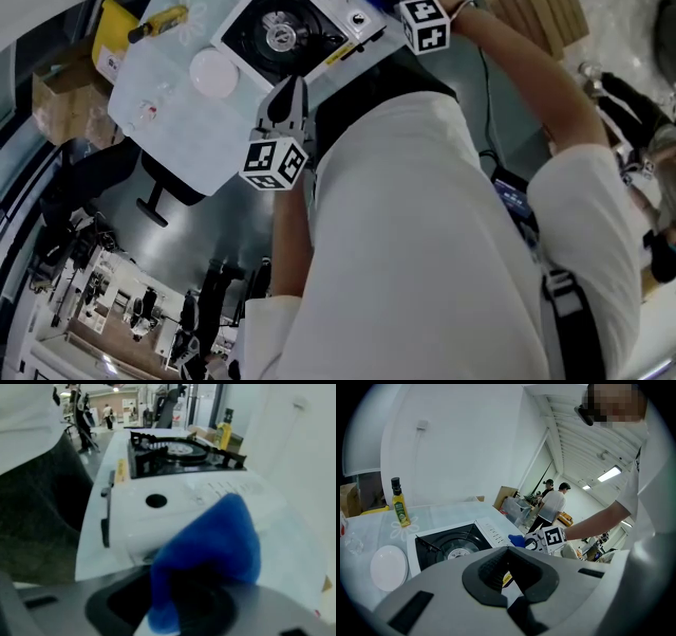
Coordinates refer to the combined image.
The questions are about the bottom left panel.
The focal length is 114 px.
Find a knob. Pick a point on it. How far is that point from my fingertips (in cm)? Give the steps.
Where the fingertips would meet: at (157, 562), depth ~ 10.7 cm
Knob: at (155, 500), depth ~ 11.3 cm
Forward = object depth - fingertip depth = 11.3 - 10.7 = 0.6 cm
Right of the fingertips ~ -0.1 cm
Down from the fingertips ~ -6.2 cm
Distance = sqrt(forward**2 + right**2 + down**2) = sqrt(0.6**2 + (-0.1)**2 + (-6.2)**2) = 6.2 cm
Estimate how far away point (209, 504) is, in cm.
11.1
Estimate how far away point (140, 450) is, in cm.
20.5
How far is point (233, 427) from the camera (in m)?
1.242
